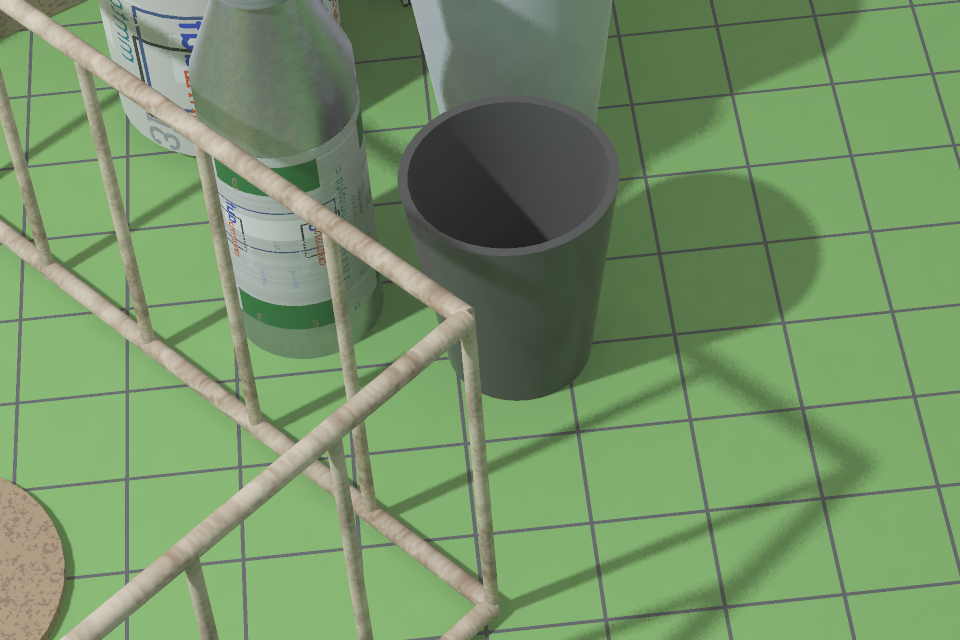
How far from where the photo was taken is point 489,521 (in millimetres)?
713

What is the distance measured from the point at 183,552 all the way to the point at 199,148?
14.2 cm

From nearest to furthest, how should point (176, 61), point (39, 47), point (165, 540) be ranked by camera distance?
1. point (165, 540)
2. point (176, 61)
3. point (39, 47)

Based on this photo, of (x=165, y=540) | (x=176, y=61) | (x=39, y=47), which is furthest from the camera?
(x=39, y=47)

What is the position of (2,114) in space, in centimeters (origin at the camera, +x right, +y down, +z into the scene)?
(-15.0, -6.5, 78.8)

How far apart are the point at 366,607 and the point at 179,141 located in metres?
0.24

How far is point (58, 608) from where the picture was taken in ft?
2.48

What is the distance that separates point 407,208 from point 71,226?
0.16 meters

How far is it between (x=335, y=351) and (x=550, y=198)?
0.09m

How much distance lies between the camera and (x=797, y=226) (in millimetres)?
845

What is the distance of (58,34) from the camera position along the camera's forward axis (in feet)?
2.37

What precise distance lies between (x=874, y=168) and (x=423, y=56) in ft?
0.55

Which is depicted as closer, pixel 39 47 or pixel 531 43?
pixel 531 43

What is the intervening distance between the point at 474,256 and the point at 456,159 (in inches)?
2.24

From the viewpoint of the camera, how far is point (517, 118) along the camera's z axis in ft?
2.56

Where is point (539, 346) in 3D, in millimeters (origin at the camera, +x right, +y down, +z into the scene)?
(18, 8, 778)

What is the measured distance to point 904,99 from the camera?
0.88 m

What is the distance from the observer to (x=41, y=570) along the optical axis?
765mm

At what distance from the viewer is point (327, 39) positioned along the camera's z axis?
29.02 inches

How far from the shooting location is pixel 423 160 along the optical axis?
2.533 feet

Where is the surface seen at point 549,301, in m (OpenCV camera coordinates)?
(0.021, -0.006, 0.759)

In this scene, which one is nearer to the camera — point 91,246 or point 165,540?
point 165,540
